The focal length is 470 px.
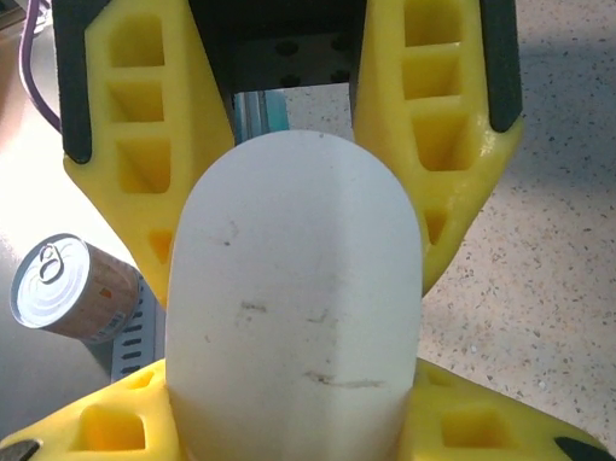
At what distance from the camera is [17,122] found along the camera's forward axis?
55.4cm

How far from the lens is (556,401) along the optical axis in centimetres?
27.9

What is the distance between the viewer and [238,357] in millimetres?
72

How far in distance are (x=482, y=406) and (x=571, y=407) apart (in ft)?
0.819

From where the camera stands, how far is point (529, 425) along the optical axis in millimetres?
67

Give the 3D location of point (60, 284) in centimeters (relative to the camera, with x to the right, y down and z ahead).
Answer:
(-18.3, 4.0, 34.1)

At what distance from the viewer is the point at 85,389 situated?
14.66 inches

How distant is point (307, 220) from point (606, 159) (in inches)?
12.99

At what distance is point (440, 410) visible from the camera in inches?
2.85

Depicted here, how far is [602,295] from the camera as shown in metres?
0.295

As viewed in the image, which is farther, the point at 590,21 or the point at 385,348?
the point at 590,21

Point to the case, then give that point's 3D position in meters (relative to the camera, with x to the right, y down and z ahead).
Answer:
[295, 292], at (-0.002, 0.009, 0.071)

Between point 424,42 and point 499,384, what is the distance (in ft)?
0.829

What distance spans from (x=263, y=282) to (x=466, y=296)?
0.272 meters

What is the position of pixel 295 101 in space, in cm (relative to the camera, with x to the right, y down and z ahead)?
(-1.2, -11.9, 43.2)

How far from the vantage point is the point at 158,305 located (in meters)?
0.385

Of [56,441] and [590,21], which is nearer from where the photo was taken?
[56,441]

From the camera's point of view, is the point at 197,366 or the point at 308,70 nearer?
the point at 197,366
